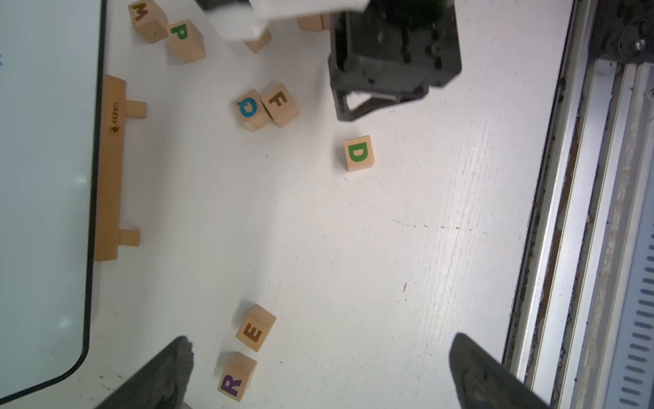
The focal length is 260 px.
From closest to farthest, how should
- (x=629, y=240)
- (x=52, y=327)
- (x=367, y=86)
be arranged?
(x=367, y=86) → (x=52, y=327) → (x=629, y=240)

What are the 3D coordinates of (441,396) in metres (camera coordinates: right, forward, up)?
(0.129, 0.301, -0.203)

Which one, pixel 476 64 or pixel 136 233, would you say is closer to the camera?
pixel 476 64

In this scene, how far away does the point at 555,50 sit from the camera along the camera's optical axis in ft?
0.959

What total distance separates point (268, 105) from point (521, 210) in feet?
0.993

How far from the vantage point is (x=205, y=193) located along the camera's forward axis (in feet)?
1.073

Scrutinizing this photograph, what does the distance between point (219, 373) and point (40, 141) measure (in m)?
0.301

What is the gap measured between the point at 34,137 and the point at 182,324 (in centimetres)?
23.9

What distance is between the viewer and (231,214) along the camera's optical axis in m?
0.324

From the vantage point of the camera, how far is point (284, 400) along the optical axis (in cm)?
31.7

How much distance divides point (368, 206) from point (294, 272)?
0.115m

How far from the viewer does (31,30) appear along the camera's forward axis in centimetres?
22.9

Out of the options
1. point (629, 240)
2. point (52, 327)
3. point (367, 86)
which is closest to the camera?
point (367, 86)

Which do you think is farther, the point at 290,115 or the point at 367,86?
the point at 290,115

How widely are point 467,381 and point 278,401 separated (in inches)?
12.00

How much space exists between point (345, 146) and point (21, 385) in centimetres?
38.5

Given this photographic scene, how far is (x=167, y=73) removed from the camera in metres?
0.332

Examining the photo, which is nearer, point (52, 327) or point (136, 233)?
point (52, 327)

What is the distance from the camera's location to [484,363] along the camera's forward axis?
0.259 ft

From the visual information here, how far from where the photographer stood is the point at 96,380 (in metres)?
0.339

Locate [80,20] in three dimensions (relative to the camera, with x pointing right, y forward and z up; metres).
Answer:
(-0.252, 0.257, 0.175)

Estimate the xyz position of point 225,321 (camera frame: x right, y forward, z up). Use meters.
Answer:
(-0.127, 0.324, -0.137)

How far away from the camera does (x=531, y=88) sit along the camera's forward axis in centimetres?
29.4
